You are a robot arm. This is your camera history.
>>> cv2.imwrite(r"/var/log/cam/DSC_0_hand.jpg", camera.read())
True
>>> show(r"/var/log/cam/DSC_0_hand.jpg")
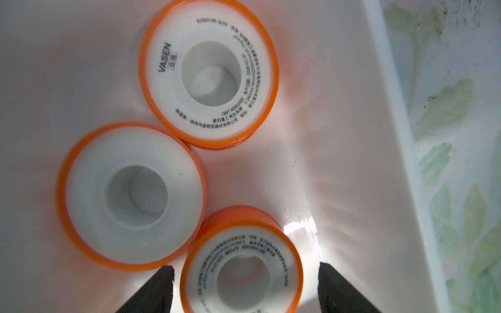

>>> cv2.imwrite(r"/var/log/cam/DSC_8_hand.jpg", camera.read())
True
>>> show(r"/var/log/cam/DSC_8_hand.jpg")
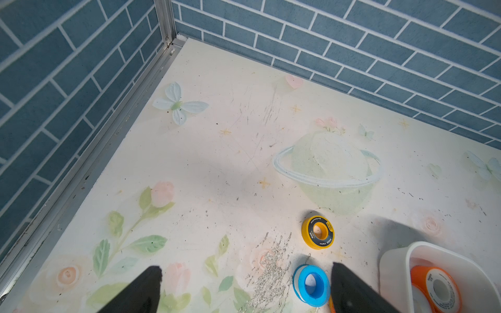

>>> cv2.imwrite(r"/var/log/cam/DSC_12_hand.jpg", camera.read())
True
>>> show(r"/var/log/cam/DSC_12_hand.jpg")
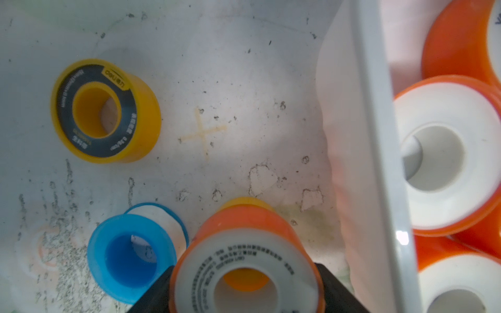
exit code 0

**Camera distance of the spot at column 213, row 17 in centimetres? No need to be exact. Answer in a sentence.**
The spot at column 213, row 17 sits 11 centimeters from the camera.

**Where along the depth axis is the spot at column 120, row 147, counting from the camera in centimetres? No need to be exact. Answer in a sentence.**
Measured from the camera, the spot at column 120, row 147 is 10 centimeters away.

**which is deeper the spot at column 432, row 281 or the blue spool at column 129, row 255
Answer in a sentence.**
Between the blue spool at column 129, row 255 and the spot at column 432, row 281, the one that lies farther from the camera is the blue spool at column 129, row 255.

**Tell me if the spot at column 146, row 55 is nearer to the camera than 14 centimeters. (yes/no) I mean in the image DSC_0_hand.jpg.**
Yes.

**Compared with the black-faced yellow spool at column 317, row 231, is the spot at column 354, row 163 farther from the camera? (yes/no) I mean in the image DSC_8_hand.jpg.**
Yes.

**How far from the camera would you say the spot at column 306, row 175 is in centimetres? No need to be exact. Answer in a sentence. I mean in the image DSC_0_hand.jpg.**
From the look of it, the spot at column 306, row 175 is 12 centimeters from the camera.

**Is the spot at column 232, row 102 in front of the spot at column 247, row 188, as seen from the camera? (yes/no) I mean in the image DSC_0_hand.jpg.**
Yes.

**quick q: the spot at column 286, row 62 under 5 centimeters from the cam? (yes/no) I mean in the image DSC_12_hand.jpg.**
No.

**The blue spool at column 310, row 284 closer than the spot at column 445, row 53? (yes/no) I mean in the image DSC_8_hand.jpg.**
Yes.

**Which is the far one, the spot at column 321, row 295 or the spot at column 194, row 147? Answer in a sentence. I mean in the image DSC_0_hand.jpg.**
Depth comparison of the spot at column 321, row 295 and the spot at column 194, row 147: the farther is the spot at column 194, row 147.

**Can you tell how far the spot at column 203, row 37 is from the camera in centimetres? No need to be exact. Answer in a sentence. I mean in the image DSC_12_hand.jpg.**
The spot at column 203, row 37 lies at roughly 11 centimeters from the camera.

